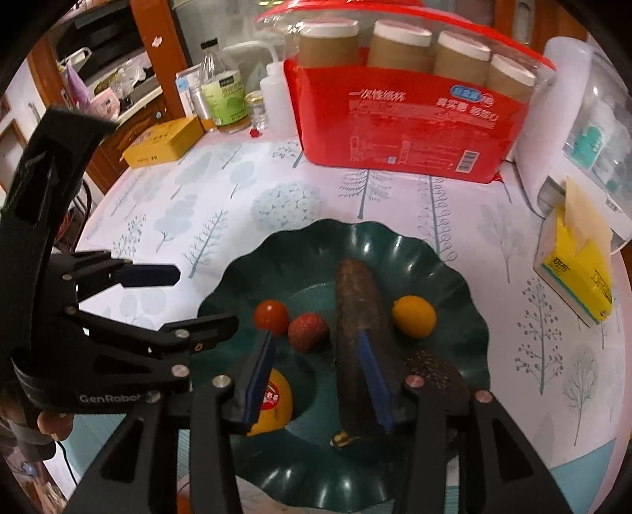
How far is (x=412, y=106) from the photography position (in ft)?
0.61

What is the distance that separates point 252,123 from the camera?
1.225 feet

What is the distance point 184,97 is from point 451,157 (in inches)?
20.84

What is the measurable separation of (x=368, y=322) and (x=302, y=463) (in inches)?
4.75

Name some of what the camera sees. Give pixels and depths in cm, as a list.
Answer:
- orange [273,407]: 12.8 cm
- green plate [434,278]: 18.9 cm
- tomato [271,317]: 18.4 cm

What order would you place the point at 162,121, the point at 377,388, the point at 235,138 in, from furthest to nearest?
the point at 162,121 > the point at 235,138 > the point at 377,388

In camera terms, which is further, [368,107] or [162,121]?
[162,121]

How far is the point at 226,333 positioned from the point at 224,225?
16.8 centimetres

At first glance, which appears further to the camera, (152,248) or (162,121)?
(162,121)

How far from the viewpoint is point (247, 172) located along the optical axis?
0.31 meters

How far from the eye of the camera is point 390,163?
0.892ft

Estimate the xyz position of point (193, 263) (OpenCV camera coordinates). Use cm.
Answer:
(-13.8, -1.0, 24.5)

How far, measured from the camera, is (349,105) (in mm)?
199

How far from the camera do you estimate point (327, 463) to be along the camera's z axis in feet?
0.46

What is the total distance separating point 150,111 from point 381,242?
1.54 meters

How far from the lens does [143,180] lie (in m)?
0.36

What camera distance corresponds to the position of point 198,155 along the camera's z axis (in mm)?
362

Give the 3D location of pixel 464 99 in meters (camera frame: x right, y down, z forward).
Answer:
(0.148, -0.172, 0.161)
